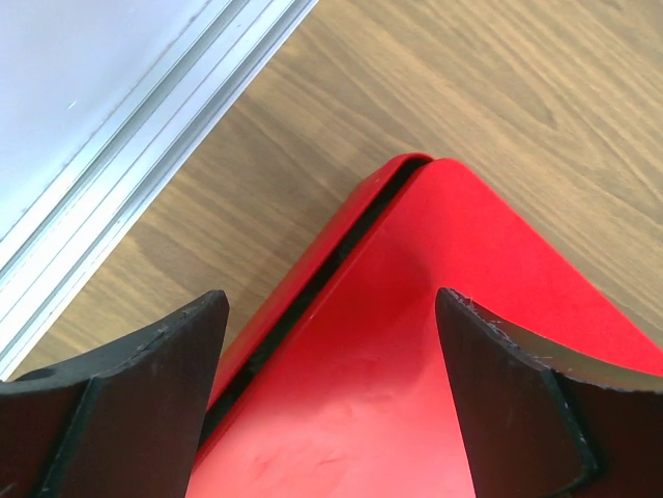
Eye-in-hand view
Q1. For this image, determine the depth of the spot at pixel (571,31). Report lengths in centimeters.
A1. 25.8 centimetres

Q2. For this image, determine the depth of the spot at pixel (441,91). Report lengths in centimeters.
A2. 24.2 centimetres

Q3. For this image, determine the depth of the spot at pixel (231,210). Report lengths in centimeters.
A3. 22.0 centimetres

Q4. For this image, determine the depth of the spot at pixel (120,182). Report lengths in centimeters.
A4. 22.5 centimetres

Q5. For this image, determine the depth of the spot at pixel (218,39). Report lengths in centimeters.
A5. 23.3 centimetres

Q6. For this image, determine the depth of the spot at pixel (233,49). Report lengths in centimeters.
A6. 23.1 centimetres

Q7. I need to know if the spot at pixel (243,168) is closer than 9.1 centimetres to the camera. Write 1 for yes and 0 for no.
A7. 0

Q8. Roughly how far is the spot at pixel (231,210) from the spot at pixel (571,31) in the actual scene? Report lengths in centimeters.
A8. 24.2 centimetres

